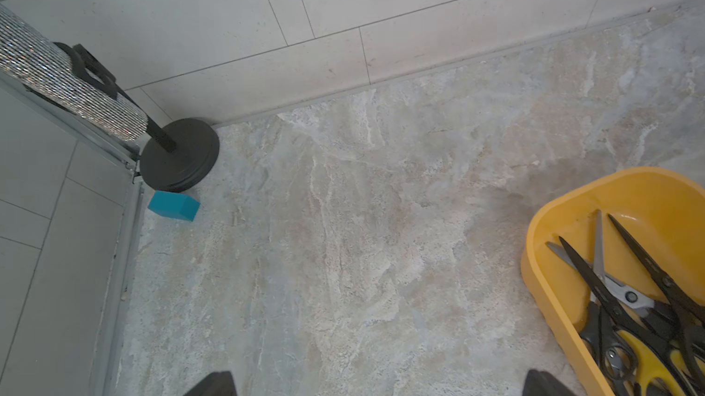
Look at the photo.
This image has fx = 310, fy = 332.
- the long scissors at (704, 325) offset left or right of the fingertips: Right: 27.4 cm
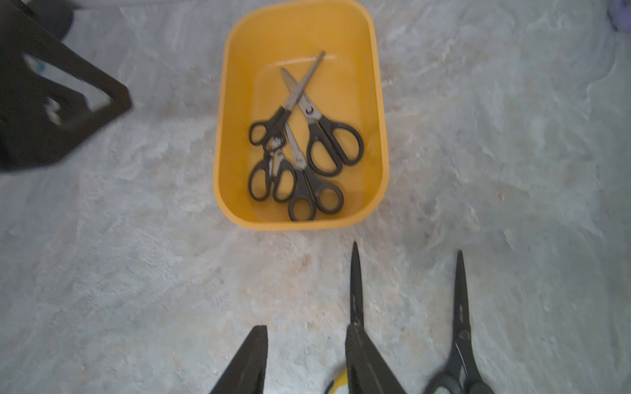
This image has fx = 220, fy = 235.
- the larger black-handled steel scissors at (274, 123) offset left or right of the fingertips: Left: 4.4 cm
